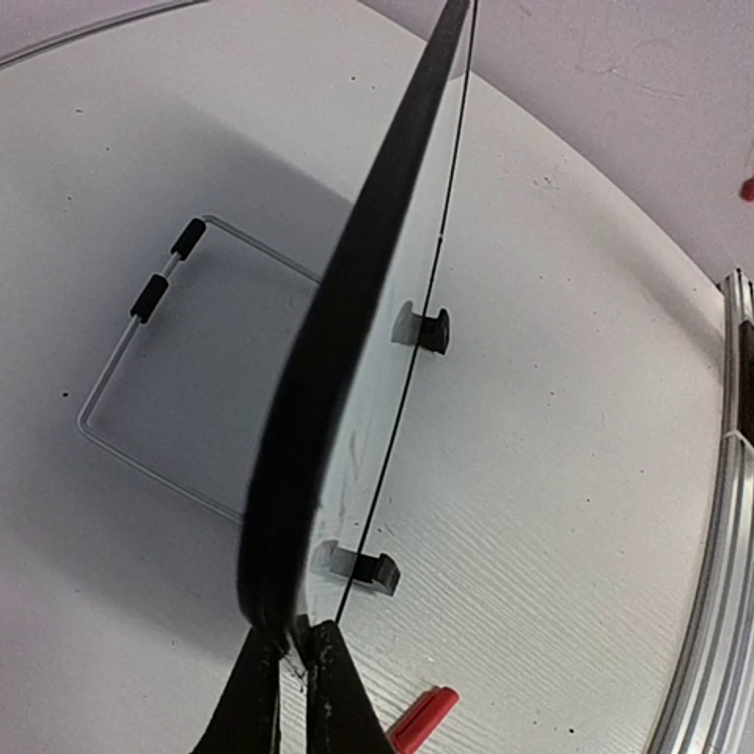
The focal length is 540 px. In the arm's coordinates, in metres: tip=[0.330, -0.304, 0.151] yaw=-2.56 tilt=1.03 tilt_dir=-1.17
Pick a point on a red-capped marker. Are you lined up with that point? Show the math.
Red-capped marker: at (429, 710)
Where the gripper would land, going straight down: (205, 652)
Error right in the picture ≈ 0.109 m
Error up in the picture ≈ -0.031 m
Picture right, in the arm's axes = (cos(yaw), sin(yaw)) = (cos(-2.56), sin(-2.56)) = (-0.836, -0.549)
Picture up, in the arm's axes = (-sin(yaw), cos(yaw)) = (0.549, -0.836)
Move = error right · picture right + error up · picture up = 0.109 · (-0.836, -0.549) + (-0.031) · (0.549, -0.836) = (-0.108, -0.034) m
Target = tip + move = (0.330, -0.304) + (-0.108, -0.034) = (0.222, -0.338) m
Distance to move = √((-0.108)² + (-0.034)²) = 0.113 m
Lined up (within 0.02 m)? 0.113 ≥ 0.02, so no
